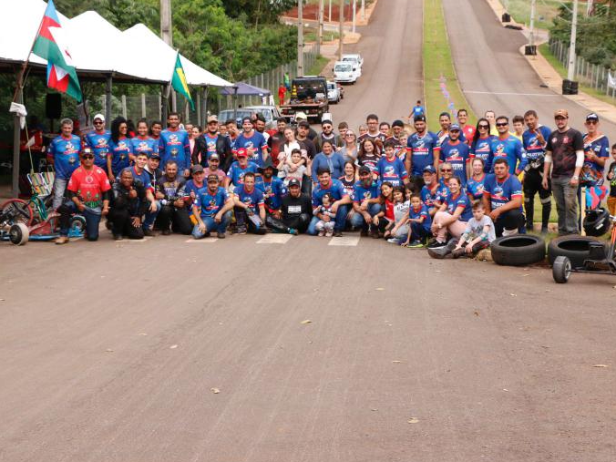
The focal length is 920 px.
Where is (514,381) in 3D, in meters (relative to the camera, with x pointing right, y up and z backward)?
(1.80, -1.31, -8.01)

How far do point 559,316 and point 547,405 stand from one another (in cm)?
357

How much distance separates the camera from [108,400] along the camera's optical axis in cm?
725

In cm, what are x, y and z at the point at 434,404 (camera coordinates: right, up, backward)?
(101, -138, -732)

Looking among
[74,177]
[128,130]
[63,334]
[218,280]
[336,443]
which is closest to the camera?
[336,443]

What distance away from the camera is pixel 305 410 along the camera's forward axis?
23.3 feet

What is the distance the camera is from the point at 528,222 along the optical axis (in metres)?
17.0

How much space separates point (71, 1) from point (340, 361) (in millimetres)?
24216

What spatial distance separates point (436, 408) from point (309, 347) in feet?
6.79

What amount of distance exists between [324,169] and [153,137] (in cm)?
368

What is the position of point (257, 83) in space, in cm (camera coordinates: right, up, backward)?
(-325, 949, -5876)

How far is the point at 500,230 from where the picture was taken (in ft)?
52.1

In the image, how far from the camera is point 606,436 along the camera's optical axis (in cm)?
666

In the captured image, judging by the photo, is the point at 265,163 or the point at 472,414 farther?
the point at 265,163

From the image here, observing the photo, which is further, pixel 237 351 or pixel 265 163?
pixel 265 163

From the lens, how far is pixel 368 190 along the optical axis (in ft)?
57.6

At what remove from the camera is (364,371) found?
8218mm

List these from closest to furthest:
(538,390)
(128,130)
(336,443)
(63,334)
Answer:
(336,443), (538,390), (63,334), (128,130)

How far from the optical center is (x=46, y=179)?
19.1 metres

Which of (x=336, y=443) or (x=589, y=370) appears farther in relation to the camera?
(x=589, y=370)

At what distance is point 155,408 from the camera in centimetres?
708

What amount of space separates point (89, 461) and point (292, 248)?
9.83 metres

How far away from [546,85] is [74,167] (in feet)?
203
